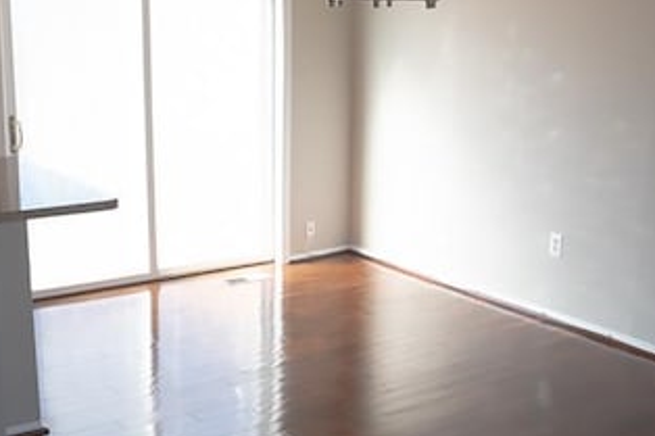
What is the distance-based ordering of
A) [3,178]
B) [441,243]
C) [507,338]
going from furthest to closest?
[441,243], [507,338], [3,178]

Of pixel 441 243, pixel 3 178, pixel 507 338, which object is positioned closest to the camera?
pixel 3 178

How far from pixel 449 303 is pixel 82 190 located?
280 centimetres

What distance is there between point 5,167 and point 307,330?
1898 millimetres

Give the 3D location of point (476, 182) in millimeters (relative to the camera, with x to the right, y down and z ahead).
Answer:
(838, -198, 5756)

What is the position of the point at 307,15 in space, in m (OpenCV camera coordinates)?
(-0.12, -1.24, 6.32)

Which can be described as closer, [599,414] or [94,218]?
[599,414]

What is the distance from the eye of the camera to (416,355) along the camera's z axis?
489cm

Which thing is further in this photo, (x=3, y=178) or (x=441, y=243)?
(x=441, y=243)

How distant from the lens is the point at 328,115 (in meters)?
6.55

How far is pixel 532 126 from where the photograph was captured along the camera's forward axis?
17.5 ft

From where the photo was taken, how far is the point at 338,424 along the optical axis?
407 centimetres

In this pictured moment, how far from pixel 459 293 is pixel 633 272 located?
1.21 meters

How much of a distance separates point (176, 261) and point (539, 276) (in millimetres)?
2201

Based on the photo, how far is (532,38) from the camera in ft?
17.3

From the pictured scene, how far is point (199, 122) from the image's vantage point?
6.20 m

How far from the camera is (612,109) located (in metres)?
4.92

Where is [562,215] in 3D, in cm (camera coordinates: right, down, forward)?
(121, -1, 527)

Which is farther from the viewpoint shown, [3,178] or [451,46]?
[451,46]

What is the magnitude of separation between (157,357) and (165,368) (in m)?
0.15

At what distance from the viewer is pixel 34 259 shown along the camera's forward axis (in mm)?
5682

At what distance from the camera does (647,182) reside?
4803 millimetres

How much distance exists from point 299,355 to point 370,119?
2143 millimetres
